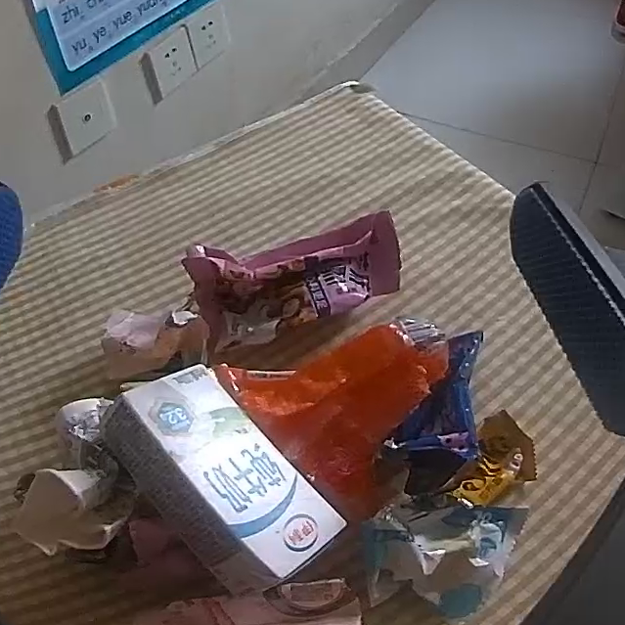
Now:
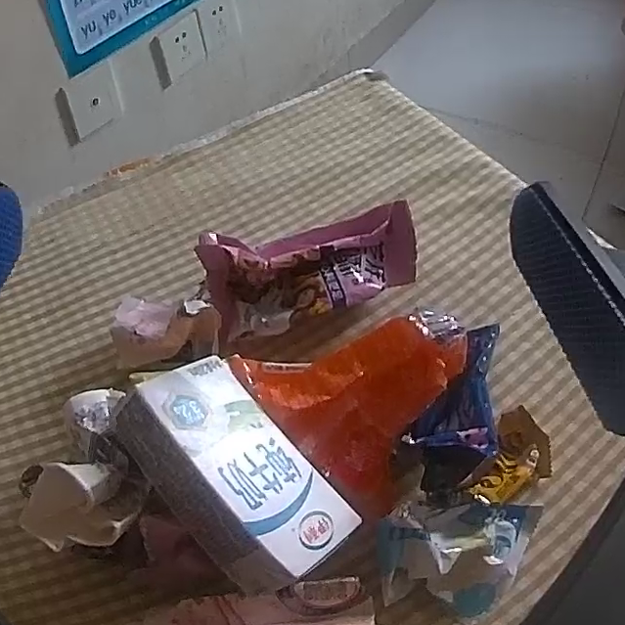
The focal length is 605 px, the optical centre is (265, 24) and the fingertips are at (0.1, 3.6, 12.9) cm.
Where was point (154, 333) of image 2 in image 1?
[143, 343]
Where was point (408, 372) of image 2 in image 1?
[389, 378]
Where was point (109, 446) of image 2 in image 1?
[99, 452]
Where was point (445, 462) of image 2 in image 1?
[427, 465]
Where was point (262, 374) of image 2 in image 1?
[247, 382]
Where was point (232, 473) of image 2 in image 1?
[217, 478]
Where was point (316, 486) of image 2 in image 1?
[300, 490]
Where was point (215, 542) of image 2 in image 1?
[202, 544]
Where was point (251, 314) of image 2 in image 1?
[238, 324]
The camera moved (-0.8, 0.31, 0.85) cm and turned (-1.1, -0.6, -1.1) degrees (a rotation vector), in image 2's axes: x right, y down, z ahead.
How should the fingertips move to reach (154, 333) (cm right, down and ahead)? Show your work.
Same point in image 1: (143, 343)
Lens distortion: too large to triangulate
Depth by eye ≈ 32.4 cm
Right of the camera ≈ -6.7 cm
Down from the camera ≈ 18.5 cm
Offset = (right, down, depth) − fingertips = (-6.7, 18.5, 32.4) − (0.1, 3.6, 12.9) = (-6.8, 14.9, 19.5) cm
Between the fingers? no
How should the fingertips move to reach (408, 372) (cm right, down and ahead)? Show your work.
Same point in image 1: (389, 378)
Lens distortion: too large to triangulate
Depth by eye ≈ 25.2 cm
Right of the camera ≈ 6.9 cm
Down from the camera ≈ 16.9 cm
Offset = (right, down, depth) − fingertips = (6.9, 16.9, 25.2) − (0.1, 3.6, 12.9) = (6.8, 13.3, 12.3) cm
Between the fingers? no
